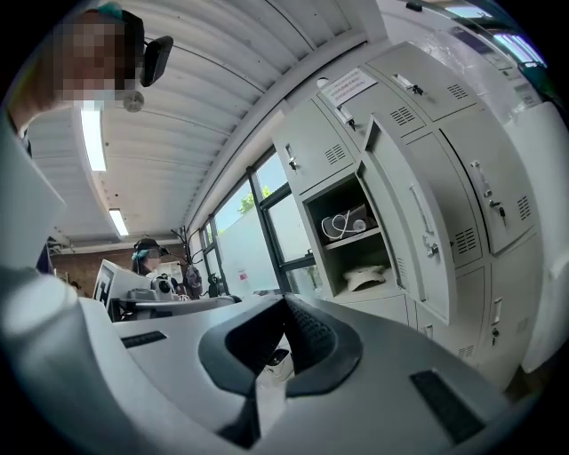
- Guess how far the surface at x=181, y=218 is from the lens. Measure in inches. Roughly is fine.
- approx. 124 inches
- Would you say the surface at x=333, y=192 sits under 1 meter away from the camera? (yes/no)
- yes
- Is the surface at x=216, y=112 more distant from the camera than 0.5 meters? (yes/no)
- yes
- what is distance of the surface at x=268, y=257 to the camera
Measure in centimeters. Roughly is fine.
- approx. 178 centimeters
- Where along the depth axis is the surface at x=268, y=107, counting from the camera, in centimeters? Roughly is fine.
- approx. 120 centimeters
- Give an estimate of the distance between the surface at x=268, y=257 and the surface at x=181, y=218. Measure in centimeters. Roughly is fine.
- approx. 302 centimeters
